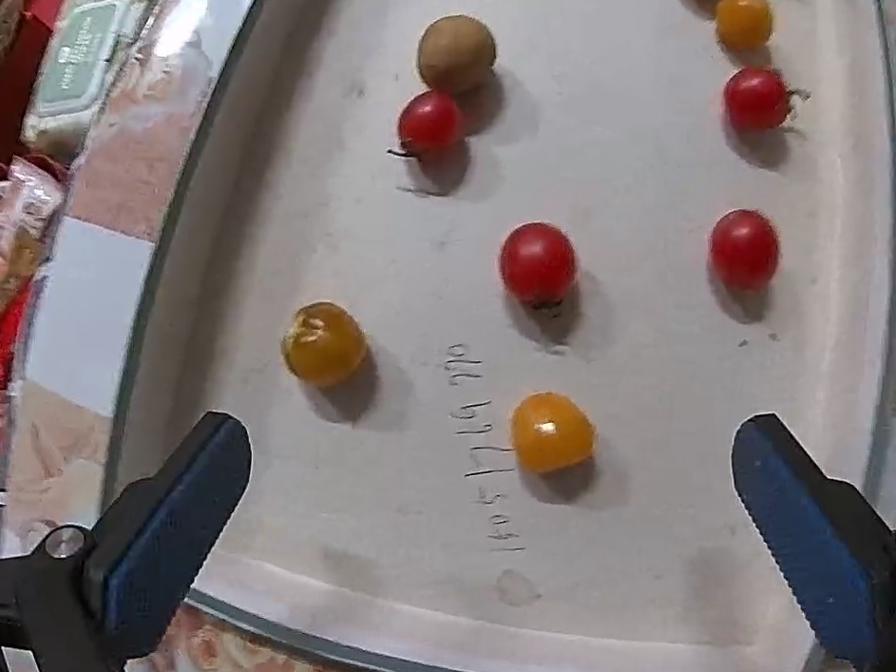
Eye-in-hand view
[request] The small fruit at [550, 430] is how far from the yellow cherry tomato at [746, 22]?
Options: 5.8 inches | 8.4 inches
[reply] 5.8 inches
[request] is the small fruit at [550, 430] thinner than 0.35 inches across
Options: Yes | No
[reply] No
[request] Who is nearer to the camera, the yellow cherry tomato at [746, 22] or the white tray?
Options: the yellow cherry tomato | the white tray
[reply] the white tray
